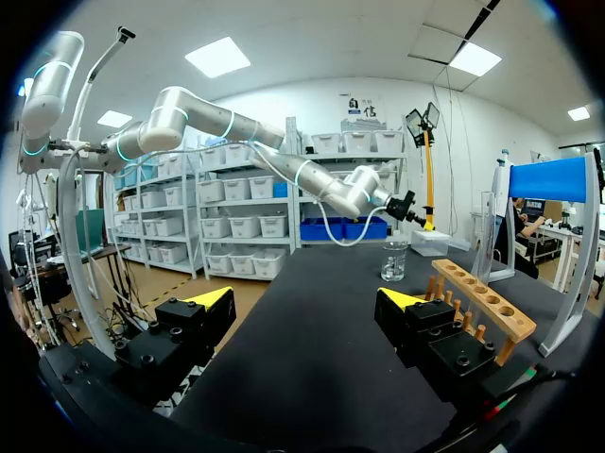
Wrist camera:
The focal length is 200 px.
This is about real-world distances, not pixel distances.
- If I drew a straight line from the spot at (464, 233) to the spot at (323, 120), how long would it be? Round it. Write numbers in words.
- Two hundred forty-eight centimetres.
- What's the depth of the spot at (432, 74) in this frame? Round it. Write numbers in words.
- One hundred seventy-three centimetres.
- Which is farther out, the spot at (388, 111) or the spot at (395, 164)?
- The spot at (388, 111).
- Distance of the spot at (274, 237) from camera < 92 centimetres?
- No.
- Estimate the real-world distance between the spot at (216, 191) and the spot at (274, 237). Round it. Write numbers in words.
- Eighty-three centimetres.
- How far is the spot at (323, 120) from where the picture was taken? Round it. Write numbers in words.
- Two hundred thirty-two centimetres.
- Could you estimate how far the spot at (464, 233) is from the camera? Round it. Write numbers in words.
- Two hundred fourteen centimetres.
